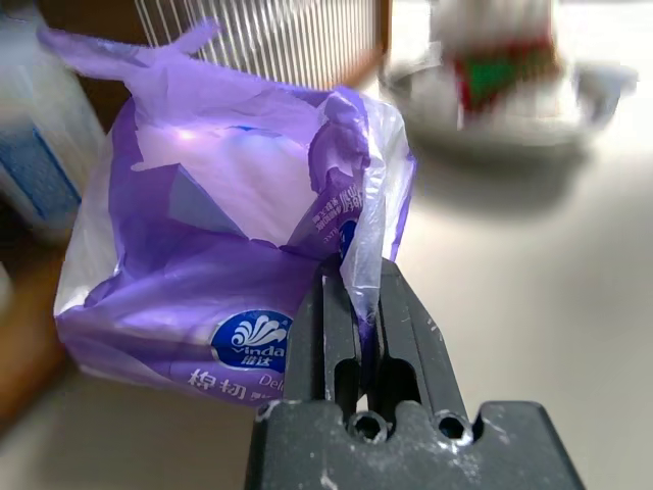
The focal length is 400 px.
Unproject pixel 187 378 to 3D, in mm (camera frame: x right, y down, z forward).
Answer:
(-40, 38, 115)

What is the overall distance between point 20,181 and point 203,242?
119mm

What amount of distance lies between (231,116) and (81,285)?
0.261 feet

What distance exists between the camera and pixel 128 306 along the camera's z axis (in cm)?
12.5

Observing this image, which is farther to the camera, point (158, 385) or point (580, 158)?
point (580, 158)

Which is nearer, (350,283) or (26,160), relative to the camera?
(350,283)

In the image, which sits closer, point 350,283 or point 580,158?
point 350,283

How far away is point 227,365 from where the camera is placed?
0.369 feet

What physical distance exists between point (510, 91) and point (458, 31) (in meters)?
0.05

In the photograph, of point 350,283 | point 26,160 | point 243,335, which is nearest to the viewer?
point 350,283

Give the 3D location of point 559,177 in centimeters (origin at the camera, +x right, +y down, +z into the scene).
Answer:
(14.3, -4.3, 24.8)

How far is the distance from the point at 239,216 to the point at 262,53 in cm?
17.7

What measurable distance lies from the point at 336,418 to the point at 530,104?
26.8cm

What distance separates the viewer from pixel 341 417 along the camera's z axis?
0.06 m

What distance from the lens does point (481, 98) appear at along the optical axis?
10.60 inches

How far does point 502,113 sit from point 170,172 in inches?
8.56

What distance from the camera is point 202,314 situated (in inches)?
4.71

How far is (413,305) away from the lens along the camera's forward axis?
8.3 centimetres

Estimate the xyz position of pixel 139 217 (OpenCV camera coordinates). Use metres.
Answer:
(-0.068, -0.010, 0.145)

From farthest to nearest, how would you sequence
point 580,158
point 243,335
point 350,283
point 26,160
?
point 580,158
point 26,160
point 243,335
point 350,283

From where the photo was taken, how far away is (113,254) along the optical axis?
0.14m

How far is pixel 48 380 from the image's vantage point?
16.6 centimetres

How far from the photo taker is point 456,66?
27.4 cm
